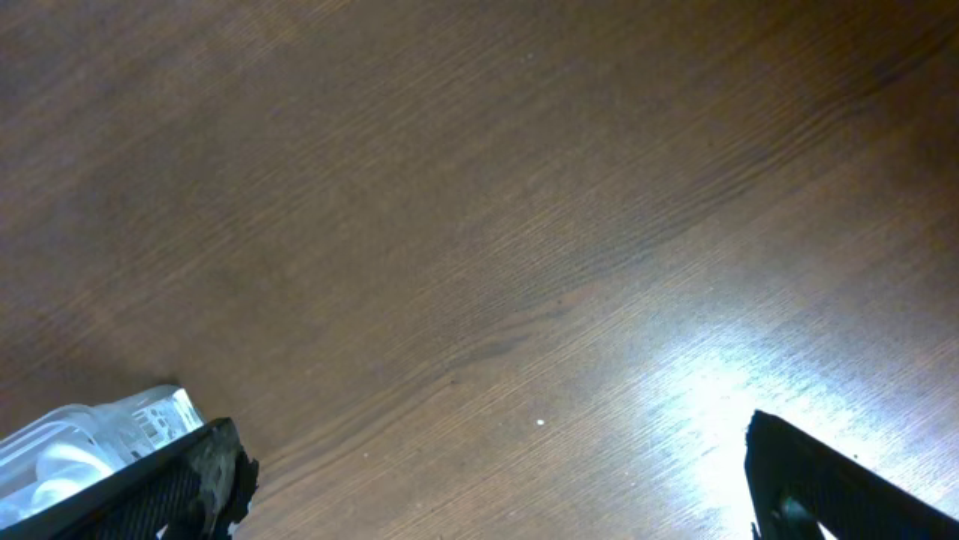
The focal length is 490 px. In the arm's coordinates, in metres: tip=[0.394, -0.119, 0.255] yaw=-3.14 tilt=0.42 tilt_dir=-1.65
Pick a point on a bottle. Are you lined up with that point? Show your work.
Bottle: pixel (84, 441)
Where the gripper would land: (463, 311)
Gap right in the picture: about -0.199 m
Gap up in the picture: about -0.061 m
Picture right, in the arm's axes = (cos(yaw), sin(yaw)) = (cos(-3.14), sin(-3.14)) = (-1.000, -0.002)
Picture up, in the arm's axes = (-sin(yaw), cos(yaw)) = (0.002, -1.000)
Move = gap right * picture right + gap up * picture up = -0.199 * (-1.000, -0.002) + (-0.061) * (0.002, -1.000) = (0.199, 0.061) m
Target = tip + move = (0.394, -0.119) + (0.199, 0.061) = (0.593, -0.058) m
Distance to move = sqrt(0.199^2 + 0.061^2) = 0.208 m
Lined up (within 0.02 m)? 0.208 >= 0.02, so no
